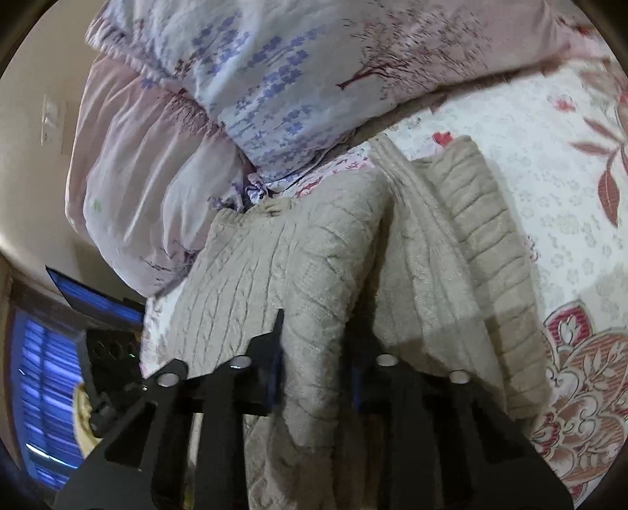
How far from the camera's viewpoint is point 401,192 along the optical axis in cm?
12.1

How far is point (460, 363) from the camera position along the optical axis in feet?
0.243

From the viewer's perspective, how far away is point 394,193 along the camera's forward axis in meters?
0.123

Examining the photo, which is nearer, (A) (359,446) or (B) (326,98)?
(A) (359,446)

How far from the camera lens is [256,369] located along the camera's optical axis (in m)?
0.080

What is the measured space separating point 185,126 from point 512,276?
31.8 cm

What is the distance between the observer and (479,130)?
125 millimetres

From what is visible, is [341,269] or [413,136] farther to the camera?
[413,136]

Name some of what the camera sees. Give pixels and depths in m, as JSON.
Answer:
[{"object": "sweater", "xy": [483, 235], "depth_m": 0.089}]

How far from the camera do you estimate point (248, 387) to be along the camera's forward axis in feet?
0.236

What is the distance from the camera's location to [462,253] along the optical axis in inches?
3.68

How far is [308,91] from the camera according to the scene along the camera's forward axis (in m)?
0.171

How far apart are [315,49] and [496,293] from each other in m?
0.195

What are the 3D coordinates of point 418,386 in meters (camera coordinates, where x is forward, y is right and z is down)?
(0.062, 0.032, 0.040)

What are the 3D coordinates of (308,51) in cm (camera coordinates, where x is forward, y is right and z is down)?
(13.6, -0.5, -15.5)

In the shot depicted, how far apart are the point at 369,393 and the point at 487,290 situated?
6.4 cm

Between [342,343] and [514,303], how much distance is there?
74 mm

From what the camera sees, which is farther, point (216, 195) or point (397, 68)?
point (216, 195)
